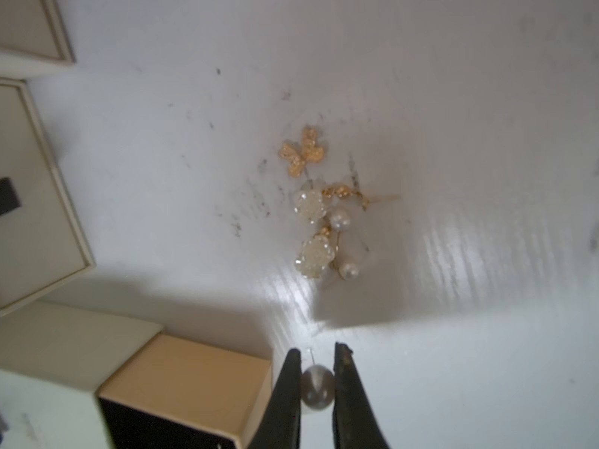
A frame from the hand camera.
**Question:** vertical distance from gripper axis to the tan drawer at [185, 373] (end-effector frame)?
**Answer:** 0.5 inches down

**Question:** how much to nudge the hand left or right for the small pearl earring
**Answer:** 0.1 inches to the right

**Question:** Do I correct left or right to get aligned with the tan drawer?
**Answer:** Left

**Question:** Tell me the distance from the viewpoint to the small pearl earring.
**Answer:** Approximately 3.4 inches

